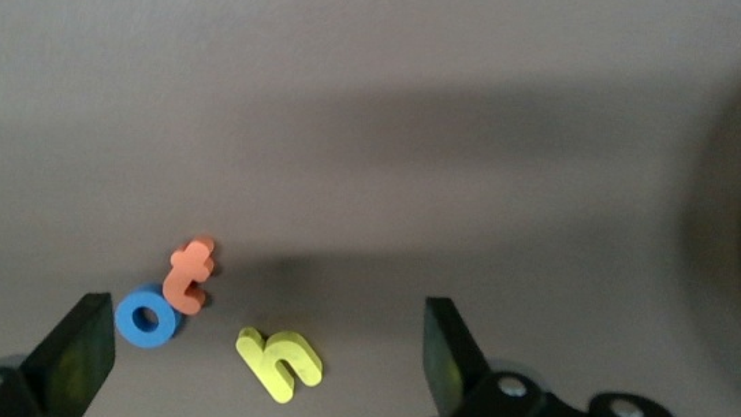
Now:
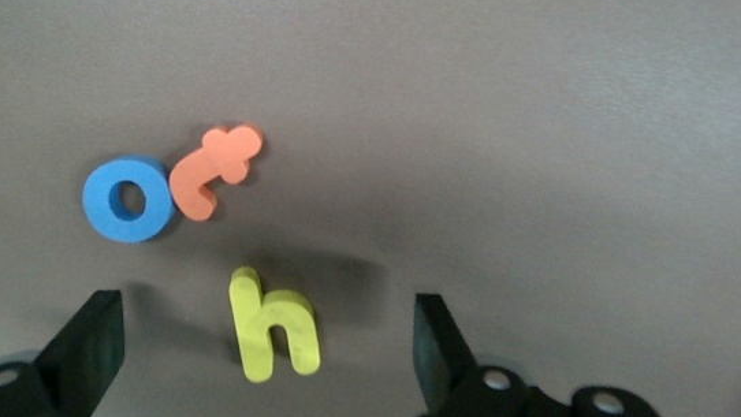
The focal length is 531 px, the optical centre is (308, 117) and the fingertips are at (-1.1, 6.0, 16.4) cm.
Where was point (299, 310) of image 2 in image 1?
[290, 344]
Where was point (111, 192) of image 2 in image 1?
[133, 318]
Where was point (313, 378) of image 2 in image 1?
[323, 384]
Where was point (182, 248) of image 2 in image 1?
[197, 332]
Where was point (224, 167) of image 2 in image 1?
[193, 273]
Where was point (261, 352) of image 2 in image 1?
[278, 381]
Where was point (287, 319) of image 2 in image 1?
[284, 353]
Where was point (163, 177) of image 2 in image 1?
[160, 295]
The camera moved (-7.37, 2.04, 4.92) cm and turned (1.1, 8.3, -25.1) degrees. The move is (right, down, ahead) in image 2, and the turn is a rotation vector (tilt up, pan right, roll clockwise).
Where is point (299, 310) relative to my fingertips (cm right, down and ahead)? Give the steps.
Match in image 1: (290, 344)
Lens distortion: small
Corrected for the turn = (290, 344) rotated by (-1.1, -8.3, 25.1) degrees = (113, 315)
Shift in x = 113 - 299 = -186 px
Pixels from centre = 113 - 308 = -195 px
Depth = (focal length * move right - pixels from centre * move ahead) / shift = (531 * (-7.37) - (-195) * 4.92) / (-186) = (-3913.47 - (-959.4)) / (-186) = -2954.07 / (-186) = 15.9 cm
Right of the camera = (x - centre x) * depth / focal length = (299 - 308) * 15.9 / 531 = -0.3 cm
Down from the camera = (y - centre y) * depth / focal length = (310 - 117) * 15.9 / 531 = 5.8 cm
From the fingertips = (right, down, depth) - fingertips = (-0.3, 5.8, 15.9) - (-1.1, 6.0, 16.4) = (0.8, -0.2, -0.5) cm
Would closing now pinch that exact spot? yes
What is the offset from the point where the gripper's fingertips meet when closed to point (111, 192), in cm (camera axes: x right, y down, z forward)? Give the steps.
Match in image 1: (133, 318)
Lens distortion: small
Corrected for the turn = (133, 318) rotated by (-1.1, -8.3, 25.1) degrees = (-35, 226)
Shift in x = -35 - 111 = -146 px
Pixels from centre = -35 - 308 = -343 px
Depth = (focal length * move right - pixels from centre * move ahead) / shift = (531 * (-7.37) - (-343) * 4.92) / (-146) = (-3913.47 - (-1687.56)) / (-146) = -2225.91 / (-146) = 15.2 cm
Right of the camera = (x - centre x) * depth / focal length = (111 - 308) * 15.2 / 531 = -5.6 cm
Down from the camera = (y - centre y) * depth / focal length = (192 - 117) * 15.2 / 531 = 2.1 cm
From the fingertips = (right, down, depth) - fingertips = (-5.6, 2.1, 15.2) - (-1.1, 6.0, 16.4) = (-4.5, -3.9, -1.2) cm
Would closing now pinch that exact spot? no
